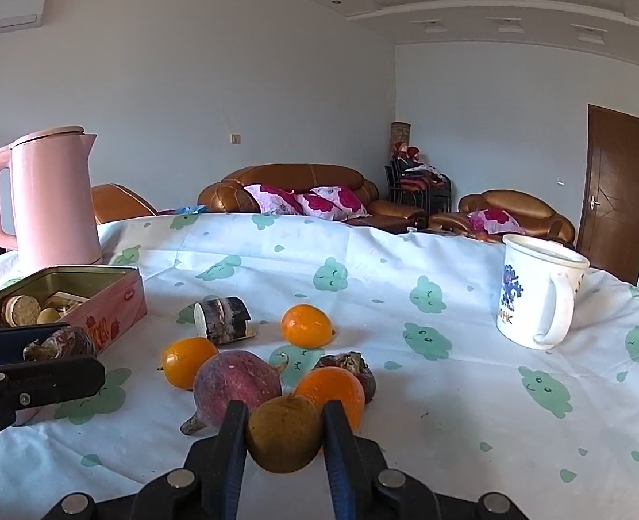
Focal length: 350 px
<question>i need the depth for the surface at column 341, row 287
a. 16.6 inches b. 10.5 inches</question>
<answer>a</answer>
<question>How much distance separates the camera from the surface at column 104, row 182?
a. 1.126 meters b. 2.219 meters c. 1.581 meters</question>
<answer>b</answer>
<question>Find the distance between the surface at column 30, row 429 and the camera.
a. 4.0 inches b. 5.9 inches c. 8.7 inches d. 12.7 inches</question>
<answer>b</answer>
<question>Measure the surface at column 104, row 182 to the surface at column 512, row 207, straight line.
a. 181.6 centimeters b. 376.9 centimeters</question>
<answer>b</answer>
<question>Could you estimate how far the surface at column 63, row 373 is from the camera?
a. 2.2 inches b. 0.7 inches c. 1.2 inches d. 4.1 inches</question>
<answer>d</answer>
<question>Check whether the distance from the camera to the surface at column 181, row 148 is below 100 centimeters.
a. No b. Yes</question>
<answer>a</answer>
